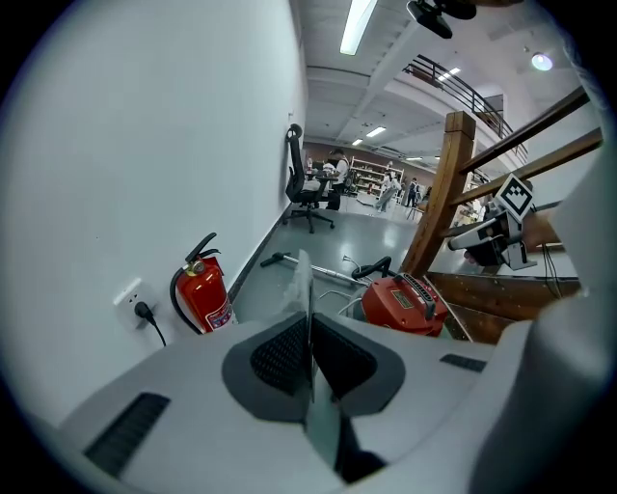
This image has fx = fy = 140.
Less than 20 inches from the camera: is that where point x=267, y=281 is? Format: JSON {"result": false}
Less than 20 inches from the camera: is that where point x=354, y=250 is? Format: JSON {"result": false}
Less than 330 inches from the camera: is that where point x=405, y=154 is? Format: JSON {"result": true}
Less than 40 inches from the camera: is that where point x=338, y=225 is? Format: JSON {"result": false}
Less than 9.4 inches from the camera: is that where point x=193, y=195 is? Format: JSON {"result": false}
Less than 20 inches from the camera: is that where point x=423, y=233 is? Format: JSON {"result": false}
